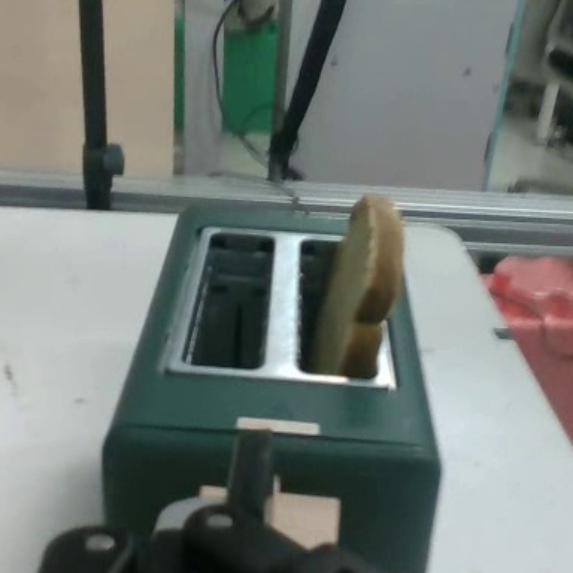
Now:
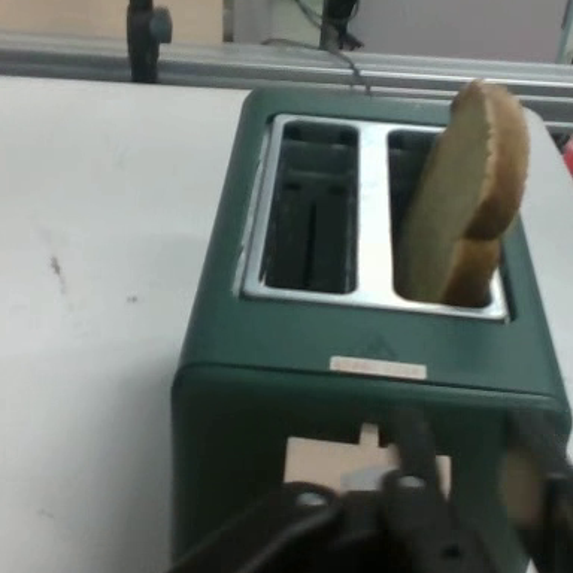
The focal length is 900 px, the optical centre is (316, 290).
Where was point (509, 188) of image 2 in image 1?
[388, 279]
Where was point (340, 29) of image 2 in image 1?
[283, 163]
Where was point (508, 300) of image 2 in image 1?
[395, 373]
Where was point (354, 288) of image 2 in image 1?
[262, 364]
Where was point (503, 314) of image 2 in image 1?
[388, 383]
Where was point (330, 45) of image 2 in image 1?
[275, 178]
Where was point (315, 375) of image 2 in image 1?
[224, 432]
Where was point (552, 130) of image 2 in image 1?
[475, 250]
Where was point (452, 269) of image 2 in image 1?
[346, 347]
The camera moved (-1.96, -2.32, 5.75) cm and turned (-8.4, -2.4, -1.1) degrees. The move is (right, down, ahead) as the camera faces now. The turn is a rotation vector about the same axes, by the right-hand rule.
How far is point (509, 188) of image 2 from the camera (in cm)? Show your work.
In image 1: (388, 279)
Lens distortion: small
Corrected for the turn = (388, 279) rotated by (8.4, 2.4, 1.1) degrees = (429, 147)
Shift in x = 429 - 509 = -80 px
Pixels from centre = 429 - 316 = 113 px
Depth = (focal length * move right - pixels from centre * move ahead) / shift = (900 * (-1.96) - 113 * 5.75) / (-80) = (-1764 - 649.75) / (-80) = -2413.75 / (-80) = 30.2 cm
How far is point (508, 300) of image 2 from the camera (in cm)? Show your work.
In image 1: (395, 373)
Lens distortion: small
Corrected for the turn = (395, 373) rotated by (8.4, 2.4, 1.1) degrees = (433, 243)
Shift in x = 433 - 508 = -75 px
Pixels from centre = 433 - 316 = 117 px
Depth = (focal length * move right - pixels from centre * move ahead) / shift = (900 * (-1.96) - 117 * 5.75) / (-75) = (-1764 - 672.75) / (-75) = -2436.75 / (-75) = 32.5 cm
